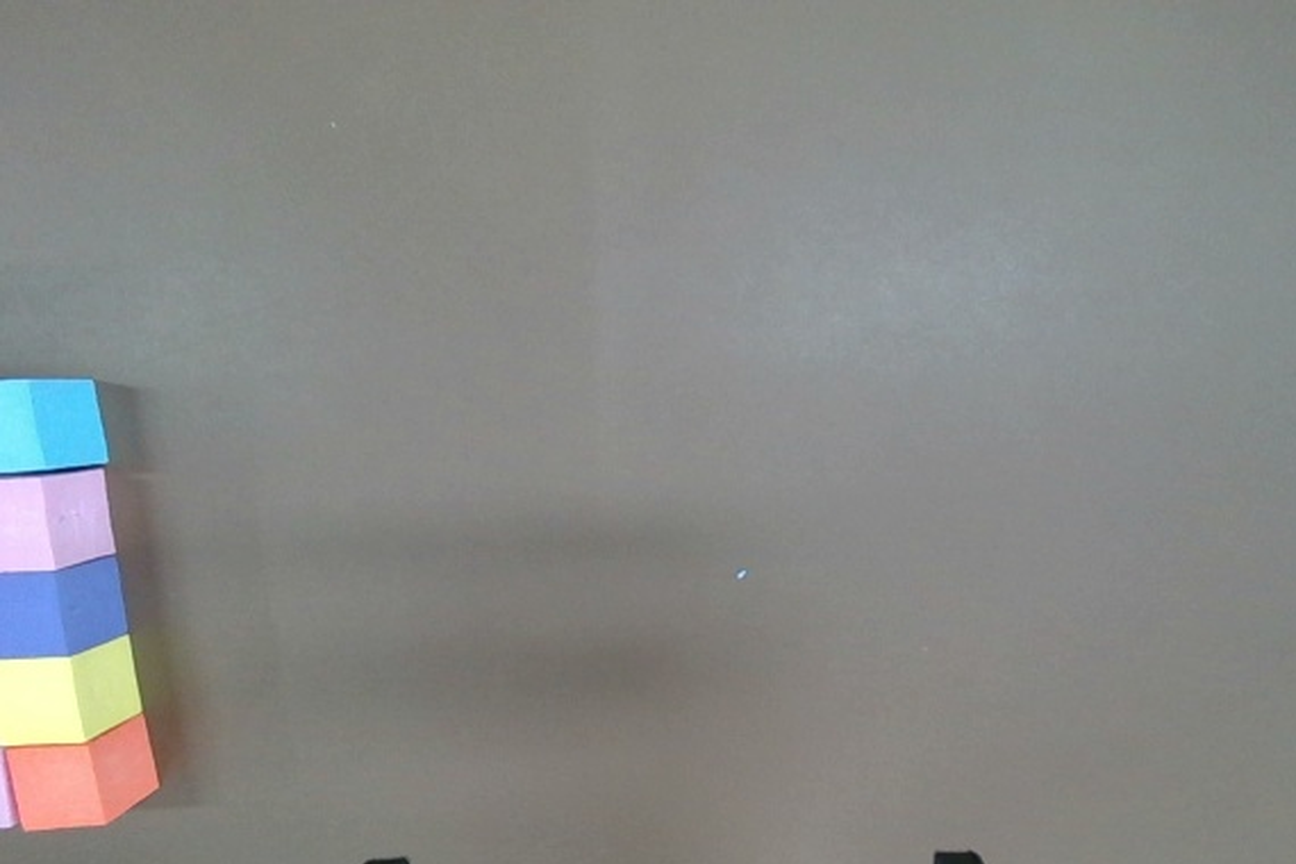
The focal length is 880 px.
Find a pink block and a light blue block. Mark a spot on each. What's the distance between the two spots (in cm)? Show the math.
Pink block: pixel (53, 512), depth ~ 58.5 cm
Light blue block: pixel (53, 430), depth ~ 58.0 cm
Gap in the image plane ~ 5.4 cm
Depth gap = 58.5 - 58.0 = 0.5 cm
Distance = sqrt(gap in the image plane**2 + depth gap**2) = sqrt(5.4**2 + 0.5**2) = 5.4 cm
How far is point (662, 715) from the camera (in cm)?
66.0
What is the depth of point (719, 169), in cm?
58.5
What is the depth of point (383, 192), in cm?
59.3
